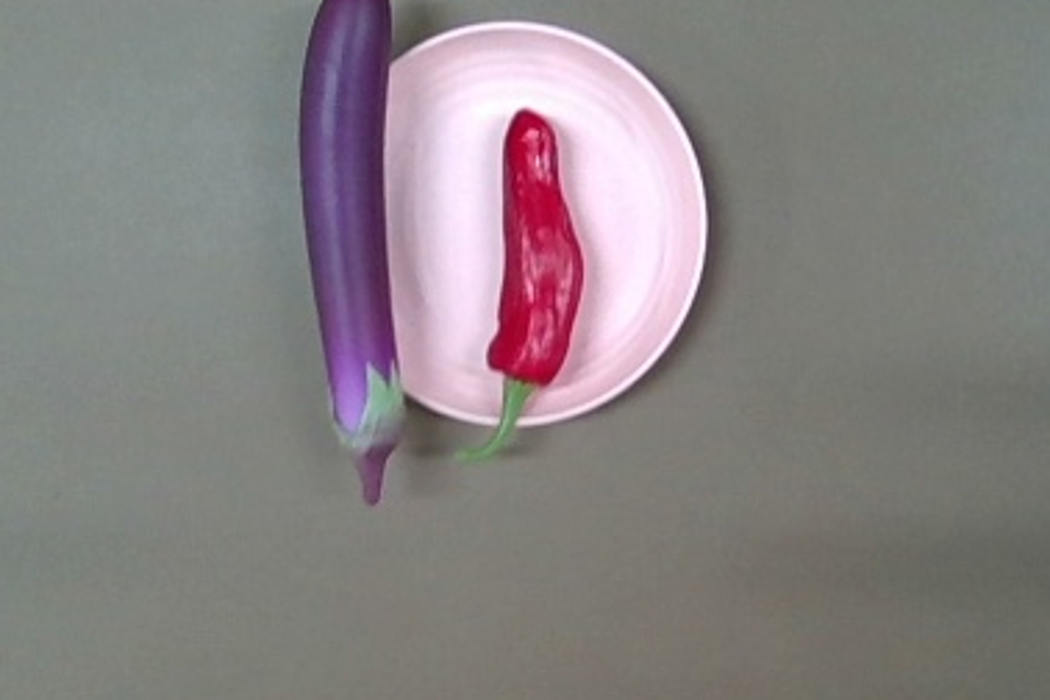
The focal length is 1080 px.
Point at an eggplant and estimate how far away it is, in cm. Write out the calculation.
Location: (343, 98)
Edge pixels: (305, 236), (383, 234)
Span in pixels = √((383 − 305)² + (236 − 234)²) = 78 px
Actual span ≈ 3.7 cm
Distance from the camera = focal length × actual span / span in pixels = 1080 × 3.7 / 78 = 51.2 cm
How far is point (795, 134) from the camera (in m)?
0.542
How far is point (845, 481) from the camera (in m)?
0.571
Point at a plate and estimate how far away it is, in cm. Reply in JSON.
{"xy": [629, 162], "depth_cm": 54.7}
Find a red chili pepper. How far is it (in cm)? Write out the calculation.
Location: (543, 254)
Edge pixels: (511, 433), (555, 130)
Span in pixels = √((555 − 511)² + (433 − 130)²) = 306 px
Actual span ≈ 15.4 cm
Distance from the camera = focal length × actual span / span in pixels = 1080 × 15.4 / 306 = 54.4 cm
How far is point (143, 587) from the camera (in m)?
0.616
